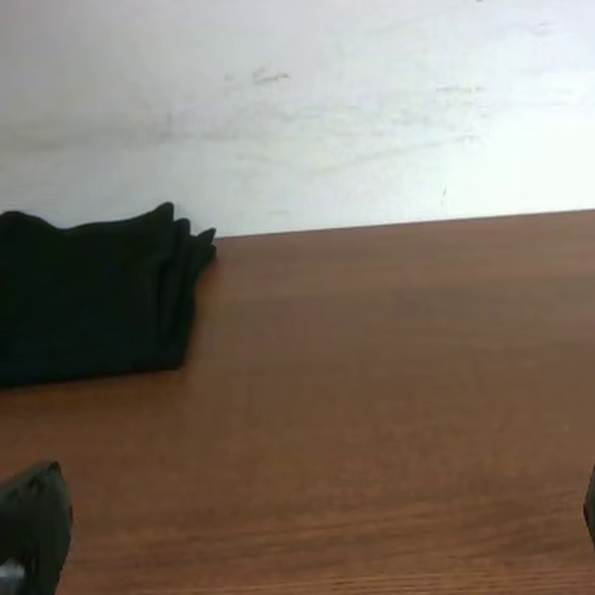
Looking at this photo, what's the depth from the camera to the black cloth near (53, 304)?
About 469 mm
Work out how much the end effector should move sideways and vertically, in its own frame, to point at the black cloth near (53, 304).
246 mm left and 139 mm down
